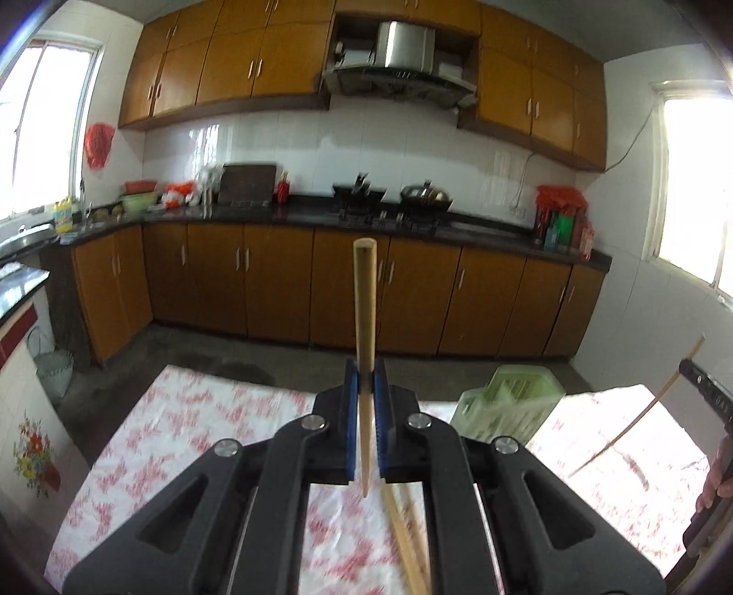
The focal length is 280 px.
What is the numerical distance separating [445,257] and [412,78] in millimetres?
1012

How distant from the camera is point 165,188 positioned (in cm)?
166.2

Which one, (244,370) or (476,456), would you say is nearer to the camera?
(476,456)

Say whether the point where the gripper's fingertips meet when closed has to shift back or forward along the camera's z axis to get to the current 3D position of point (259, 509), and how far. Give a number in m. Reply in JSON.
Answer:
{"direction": "back", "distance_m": 0.091}

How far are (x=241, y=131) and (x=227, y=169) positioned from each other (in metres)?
0.300

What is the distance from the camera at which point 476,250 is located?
1.383 metres

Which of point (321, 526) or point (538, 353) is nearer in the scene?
point (321, 526)

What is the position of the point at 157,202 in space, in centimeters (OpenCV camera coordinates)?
(-160.8, -74.3, 165.1)

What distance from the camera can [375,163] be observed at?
173.2 centimetres

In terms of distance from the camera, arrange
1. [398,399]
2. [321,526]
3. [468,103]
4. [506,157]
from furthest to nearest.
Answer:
[506,157], [468,103], [321,526], [398,399]

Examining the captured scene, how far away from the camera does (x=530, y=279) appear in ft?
4.716

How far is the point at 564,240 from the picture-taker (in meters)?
1.657

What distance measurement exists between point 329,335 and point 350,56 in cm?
188.4

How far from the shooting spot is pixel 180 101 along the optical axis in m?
1.182

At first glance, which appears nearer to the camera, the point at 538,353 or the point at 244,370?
the point at 244,370

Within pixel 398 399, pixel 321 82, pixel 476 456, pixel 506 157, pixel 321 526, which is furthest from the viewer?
pixel 506 157

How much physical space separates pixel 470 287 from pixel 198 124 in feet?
7.392

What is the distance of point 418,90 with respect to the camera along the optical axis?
4.261 ft

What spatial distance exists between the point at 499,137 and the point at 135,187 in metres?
2.633

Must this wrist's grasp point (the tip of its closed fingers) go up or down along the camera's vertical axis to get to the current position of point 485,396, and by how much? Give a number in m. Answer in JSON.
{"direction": "down", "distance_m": 0.096}

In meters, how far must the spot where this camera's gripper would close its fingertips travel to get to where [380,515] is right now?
0.260

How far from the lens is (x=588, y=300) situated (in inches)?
58.44

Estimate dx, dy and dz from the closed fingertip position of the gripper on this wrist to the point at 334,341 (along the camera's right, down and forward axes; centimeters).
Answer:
(-17.3, 21.1, 146.5)

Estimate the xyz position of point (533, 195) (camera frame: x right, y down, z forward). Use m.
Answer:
(1.288, -0.794, 1.775)

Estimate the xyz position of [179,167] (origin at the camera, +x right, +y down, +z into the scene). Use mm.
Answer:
(-1457, -1036, 1685)

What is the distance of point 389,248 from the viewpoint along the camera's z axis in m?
1.380

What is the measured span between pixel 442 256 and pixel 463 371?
0.711 meters
